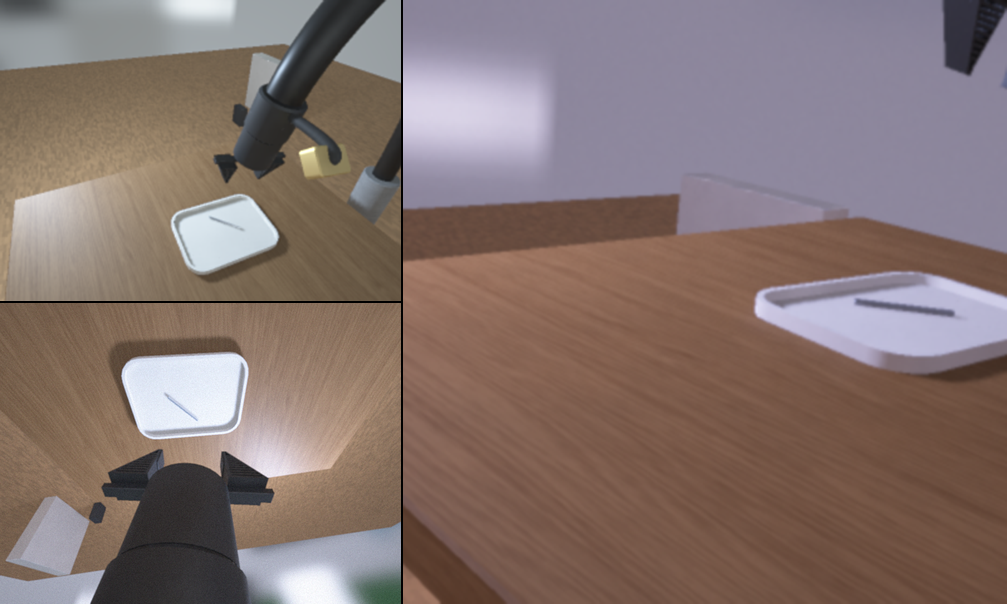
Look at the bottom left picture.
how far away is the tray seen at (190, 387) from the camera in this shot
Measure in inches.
Approx. 11.5 inches.
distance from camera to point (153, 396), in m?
Approx. 0.296 meters.
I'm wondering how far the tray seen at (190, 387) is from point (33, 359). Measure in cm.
Approx. 23.0 centimeters.
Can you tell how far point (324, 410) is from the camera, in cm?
Approx. 36.0 centimeters.
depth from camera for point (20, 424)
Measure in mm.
Approx. 308 millimeters.
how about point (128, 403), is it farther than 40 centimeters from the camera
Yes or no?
No.
